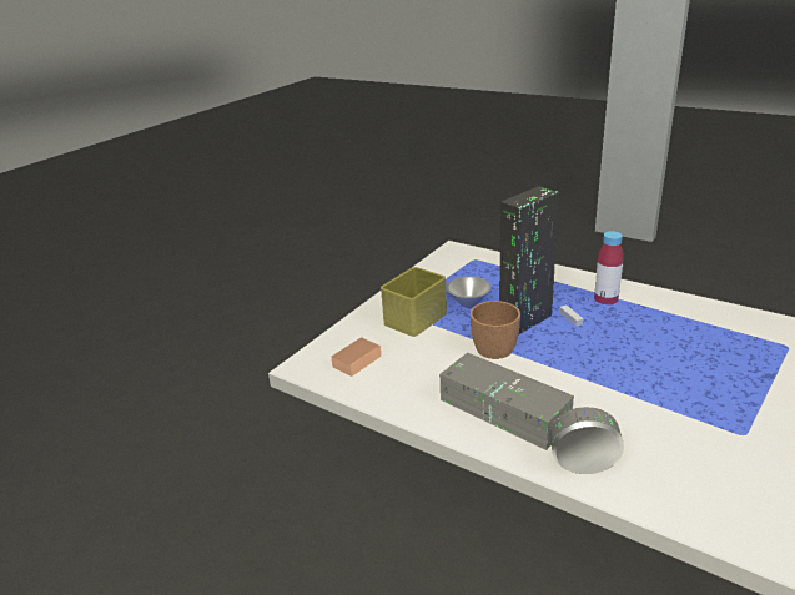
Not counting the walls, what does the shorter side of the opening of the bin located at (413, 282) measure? 6.6 cm
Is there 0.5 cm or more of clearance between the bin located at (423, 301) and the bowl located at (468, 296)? yes
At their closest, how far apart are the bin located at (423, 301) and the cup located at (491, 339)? 8.9 cm
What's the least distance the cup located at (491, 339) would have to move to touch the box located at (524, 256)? 1.5 cm
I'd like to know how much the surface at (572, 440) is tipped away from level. 90°
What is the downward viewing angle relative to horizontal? 30°
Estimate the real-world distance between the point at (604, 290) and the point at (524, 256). 21.1 cm
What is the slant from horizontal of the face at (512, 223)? 90°
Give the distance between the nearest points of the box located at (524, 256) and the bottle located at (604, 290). 9.7 cm
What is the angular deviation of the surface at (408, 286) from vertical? 0°
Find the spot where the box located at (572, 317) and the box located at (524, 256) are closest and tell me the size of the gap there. 1.7 cm
